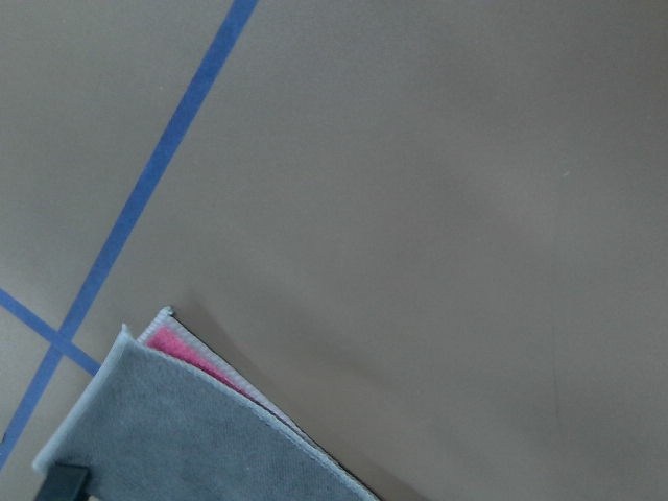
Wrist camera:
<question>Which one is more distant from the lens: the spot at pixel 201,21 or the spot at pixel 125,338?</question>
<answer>spot at pixel 125,338</answer>
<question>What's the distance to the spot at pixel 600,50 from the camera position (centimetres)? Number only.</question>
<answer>20.0</answer>
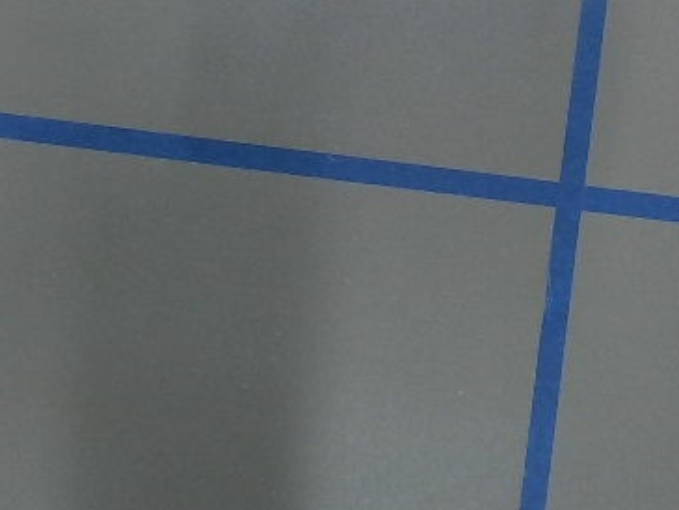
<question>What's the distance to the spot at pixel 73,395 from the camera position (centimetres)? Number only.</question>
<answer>35.1</answer>
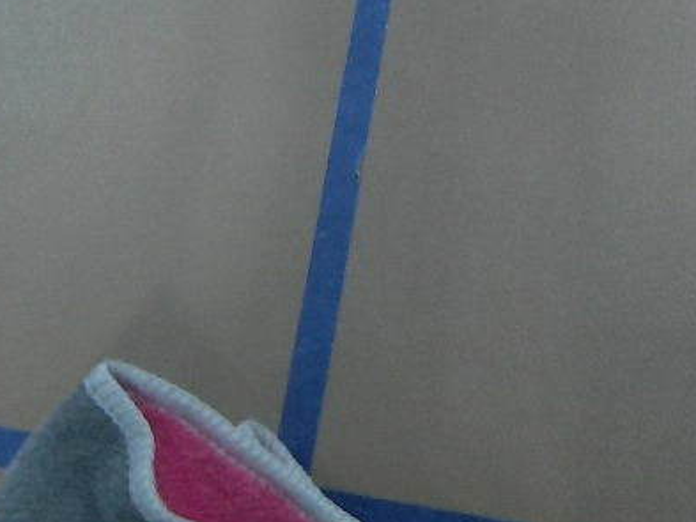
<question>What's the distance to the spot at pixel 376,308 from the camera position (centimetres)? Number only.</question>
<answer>20.1</answer>
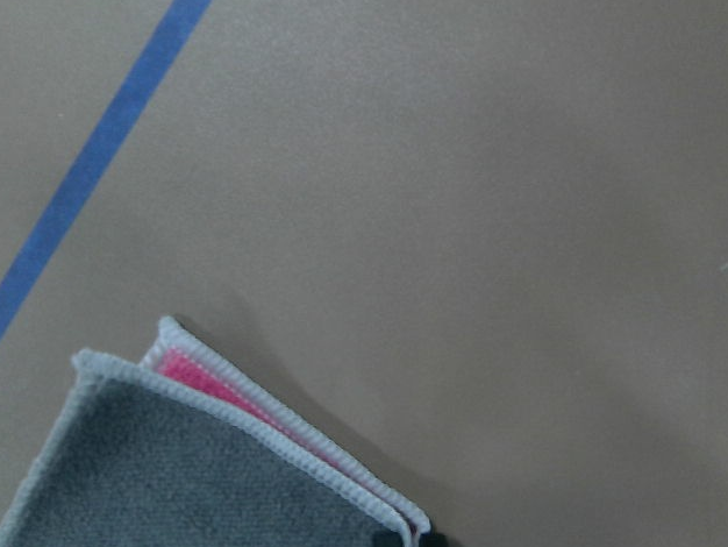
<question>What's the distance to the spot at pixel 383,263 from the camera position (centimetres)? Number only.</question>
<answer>15.6</answer>
